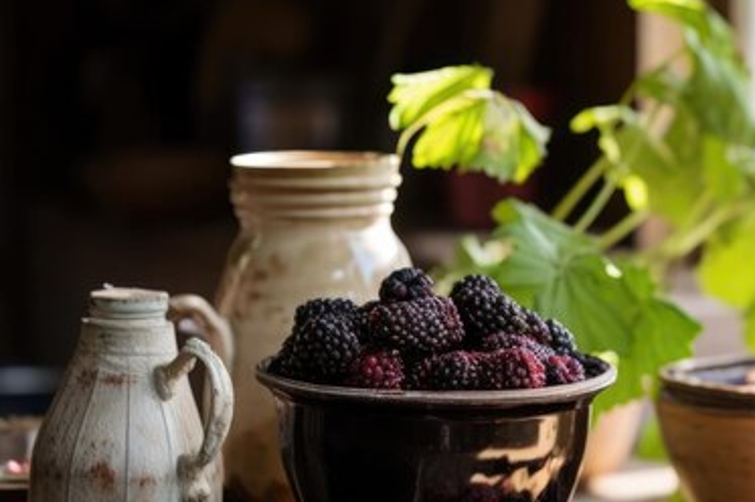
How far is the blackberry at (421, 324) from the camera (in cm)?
136.3
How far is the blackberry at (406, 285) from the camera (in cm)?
139.1
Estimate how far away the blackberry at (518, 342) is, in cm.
137.6
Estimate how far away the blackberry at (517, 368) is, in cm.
135.8
